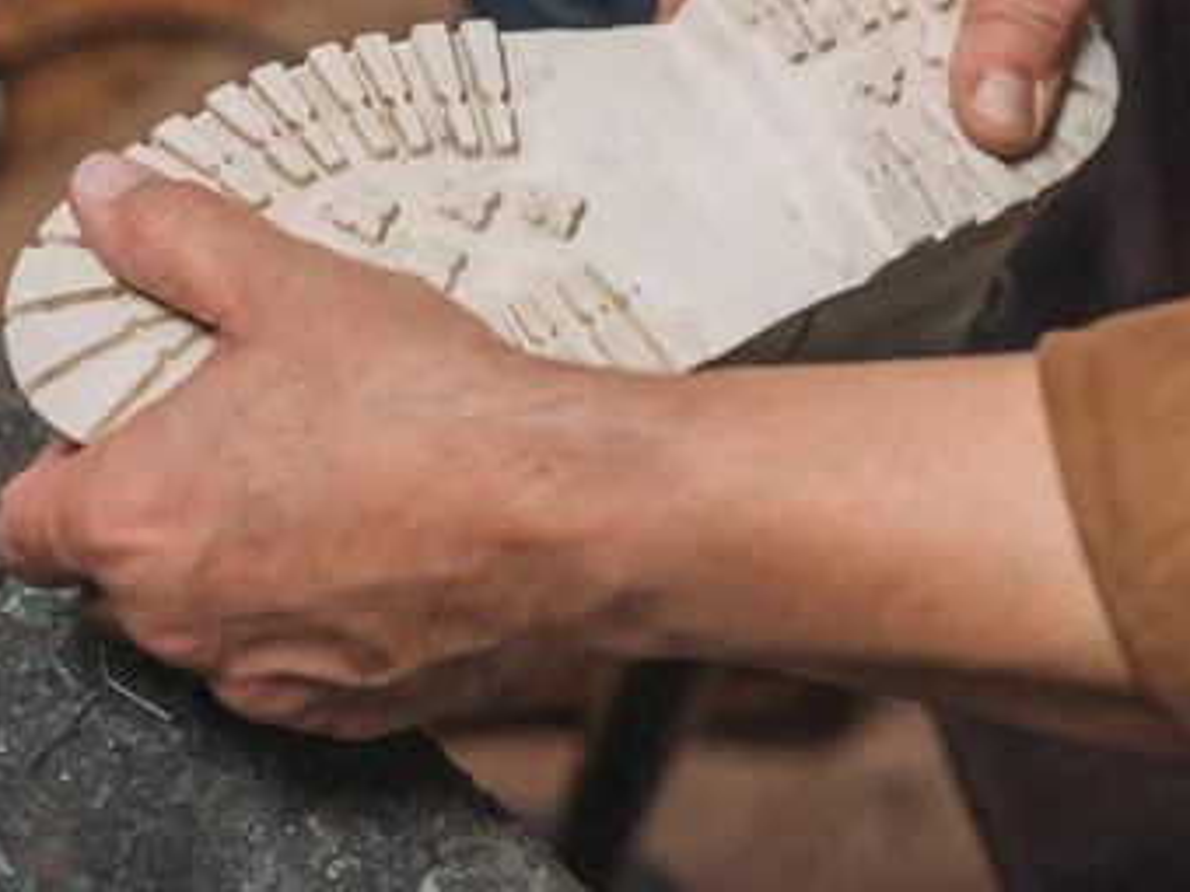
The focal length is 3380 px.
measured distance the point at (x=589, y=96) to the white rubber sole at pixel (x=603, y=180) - 30 millimetres
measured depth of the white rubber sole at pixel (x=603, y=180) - 872 millimetres
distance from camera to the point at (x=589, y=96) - 891 millimetres
